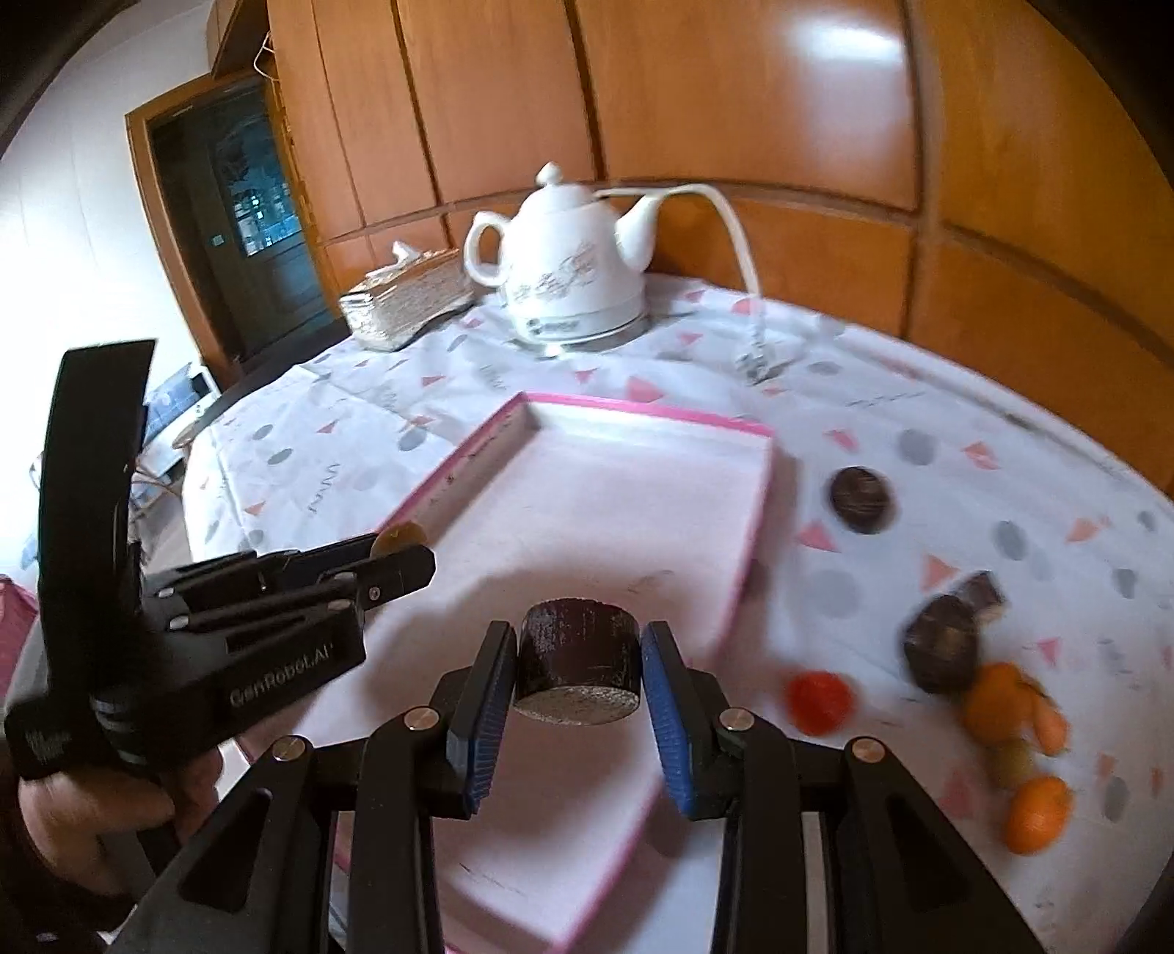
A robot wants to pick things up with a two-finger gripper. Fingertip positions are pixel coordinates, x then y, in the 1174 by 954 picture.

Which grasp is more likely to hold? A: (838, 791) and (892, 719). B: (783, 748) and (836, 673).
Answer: B

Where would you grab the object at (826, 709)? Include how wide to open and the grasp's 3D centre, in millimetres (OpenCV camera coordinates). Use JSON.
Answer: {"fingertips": [[777, 762], [847, 667]], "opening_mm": 57, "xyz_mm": [103, 87, 160]}

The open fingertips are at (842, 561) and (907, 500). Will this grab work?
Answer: No

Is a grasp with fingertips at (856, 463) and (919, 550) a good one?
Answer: No

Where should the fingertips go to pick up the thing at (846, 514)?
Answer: [[811, 485], [896, 528]]

